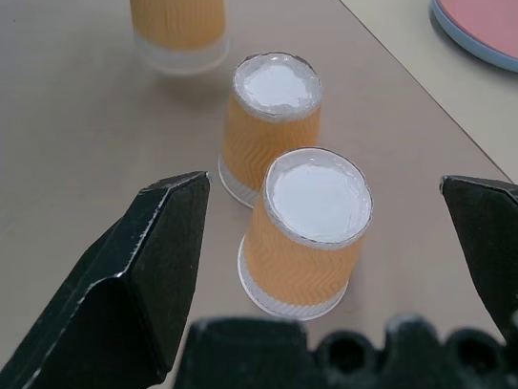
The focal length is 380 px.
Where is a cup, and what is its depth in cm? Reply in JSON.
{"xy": [300, 248], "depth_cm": 16.8}
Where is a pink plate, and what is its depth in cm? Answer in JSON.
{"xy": [501, 5], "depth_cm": 47.0}
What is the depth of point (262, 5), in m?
0.412
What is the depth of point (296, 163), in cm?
18.7
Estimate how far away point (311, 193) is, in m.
0.177
